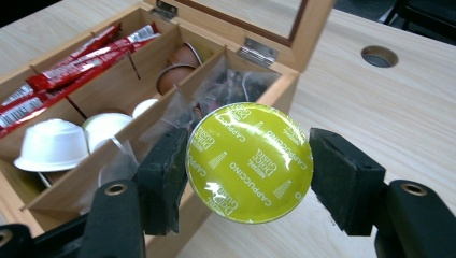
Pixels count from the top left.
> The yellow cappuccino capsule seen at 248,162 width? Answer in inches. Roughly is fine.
About 2 inches across.
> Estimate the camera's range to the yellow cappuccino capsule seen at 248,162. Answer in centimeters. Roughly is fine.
Maybe 8 centimeters.
